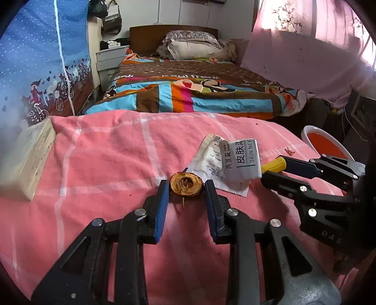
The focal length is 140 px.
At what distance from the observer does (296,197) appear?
88 mm

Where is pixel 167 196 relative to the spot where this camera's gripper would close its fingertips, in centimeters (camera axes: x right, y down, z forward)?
(-1.3, 0.0, -2.7)

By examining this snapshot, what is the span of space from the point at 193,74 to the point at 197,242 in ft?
3.438

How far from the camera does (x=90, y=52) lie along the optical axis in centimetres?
111.5

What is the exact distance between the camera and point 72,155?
133mm

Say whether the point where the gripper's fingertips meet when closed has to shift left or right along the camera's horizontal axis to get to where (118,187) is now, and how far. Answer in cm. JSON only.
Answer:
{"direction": "left", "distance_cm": 5.9}

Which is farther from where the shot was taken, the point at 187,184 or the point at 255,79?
the point at 255,79

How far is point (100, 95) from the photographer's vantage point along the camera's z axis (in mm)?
1567

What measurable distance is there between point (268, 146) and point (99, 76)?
2063 mm

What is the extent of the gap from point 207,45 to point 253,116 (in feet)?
5.094

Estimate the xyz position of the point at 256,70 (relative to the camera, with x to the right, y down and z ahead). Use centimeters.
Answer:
(78.7, -87.2, 127.3)

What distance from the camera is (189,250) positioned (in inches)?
3.31

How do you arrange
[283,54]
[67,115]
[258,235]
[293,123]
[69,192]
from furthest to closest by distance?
[283,54], [67,115], [293,123], [69,192], [258,235]

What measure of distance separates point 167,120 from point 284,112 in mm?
662

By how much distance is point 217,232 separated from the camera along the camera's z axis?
0.066 metres

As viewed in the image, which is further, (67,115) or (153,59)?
(153,59)

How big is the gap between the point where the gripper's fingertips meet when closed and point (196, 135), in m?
0.070

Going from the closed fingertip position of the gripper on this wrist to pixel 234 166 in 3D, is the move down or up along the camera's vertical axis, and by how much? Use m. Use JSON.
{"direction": "up", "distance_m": 0.019}

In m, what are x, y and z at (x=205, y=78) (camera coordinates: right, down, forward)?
(0.131, -0.469, 0.860)

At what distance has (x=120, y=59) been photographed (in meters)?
1.457

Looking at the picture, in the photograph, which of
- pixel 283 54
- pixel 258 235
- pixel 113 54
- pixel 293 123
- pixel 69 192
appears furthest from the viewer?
pixel 113 54

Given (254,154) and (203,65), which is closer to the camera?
(254,154)

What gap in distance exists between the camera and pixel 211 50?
155.2 cm

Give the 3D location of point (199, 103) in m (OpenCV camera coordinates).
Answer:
(0.050, -0.161, 0.486)

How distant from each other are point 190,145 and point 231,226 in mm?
105

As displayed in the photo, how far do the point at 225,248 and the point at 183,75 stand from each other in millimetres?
990

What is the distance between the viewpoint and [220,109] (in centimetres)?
51.1
